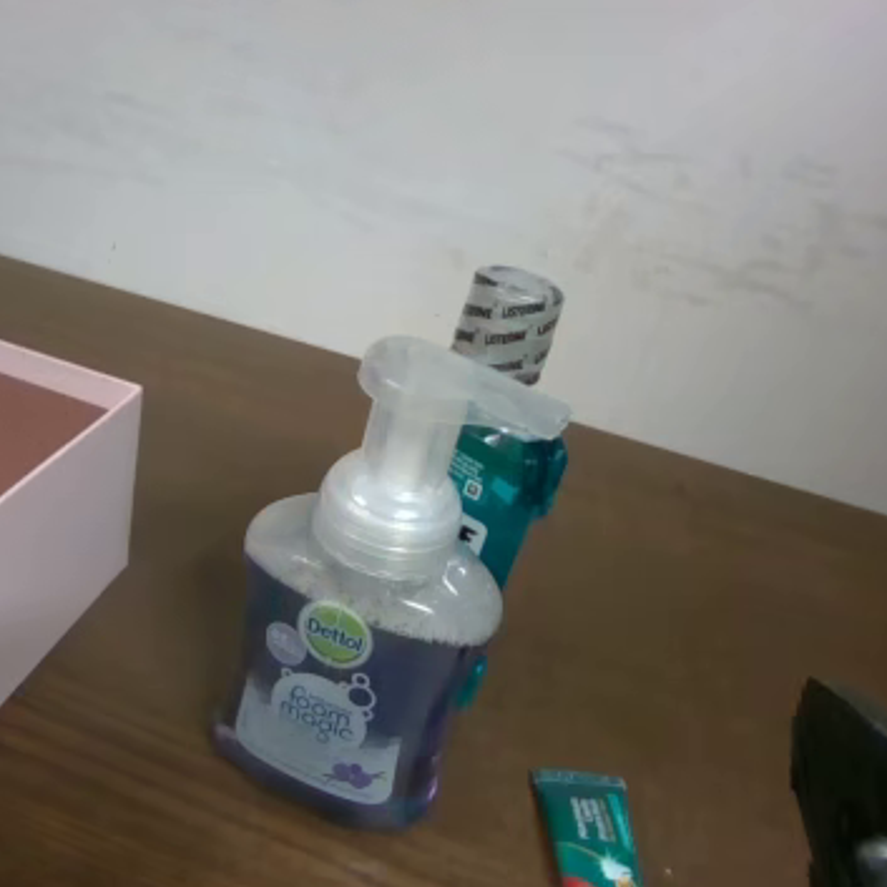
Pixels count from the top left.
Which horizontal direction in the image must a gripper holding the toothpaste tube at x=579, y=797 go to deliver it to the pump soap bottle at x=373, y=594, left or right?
Left

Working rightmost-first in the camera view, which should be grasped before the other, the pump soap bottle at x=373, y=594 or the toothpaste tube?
The toothpaste tube

